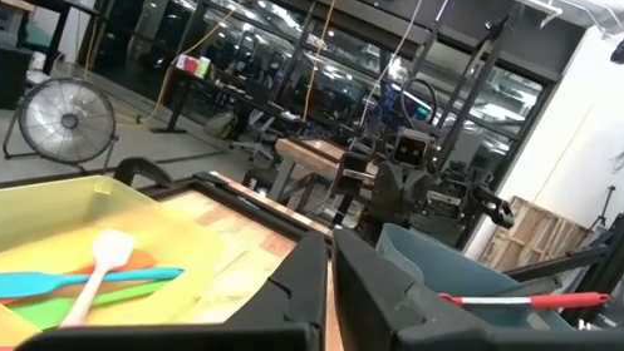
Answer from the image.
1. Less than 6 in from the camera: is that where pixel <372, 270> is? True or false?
True
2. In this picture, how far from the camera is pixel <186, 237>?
Roughly 19.0 in from the viewpoint.
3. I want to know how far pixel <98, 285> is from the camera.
Roughly 14.6 in.
